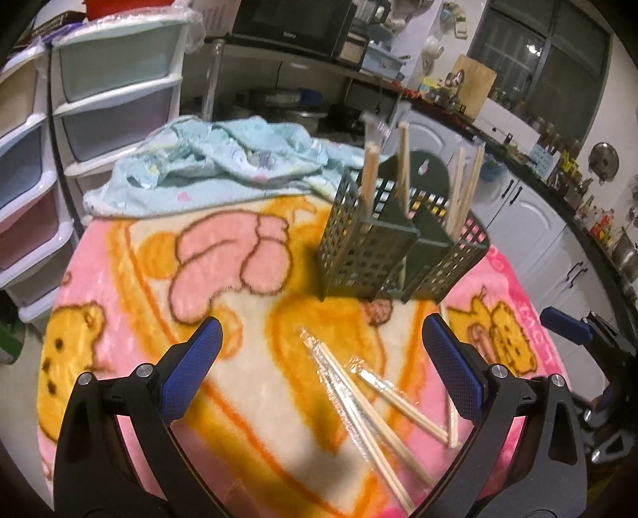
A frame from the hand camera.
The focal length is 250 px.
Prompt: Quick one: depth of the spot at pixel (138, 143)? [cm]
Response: Roughly 44.5 cm.

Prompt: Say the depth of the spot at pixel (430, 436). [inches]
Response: 6.8 in from the camera.

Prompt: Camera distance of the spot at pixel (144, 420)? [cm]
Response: Roughly 4.2 cm.

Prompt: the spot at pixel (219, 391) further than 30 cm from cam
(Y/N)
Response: N

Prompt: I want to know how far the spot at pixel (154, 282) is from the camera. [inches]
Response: I'd estimate 8.2 in.

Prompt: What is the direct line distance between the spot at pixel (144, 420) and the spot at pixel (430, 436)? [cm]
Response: Best guess: 24.3 cm.

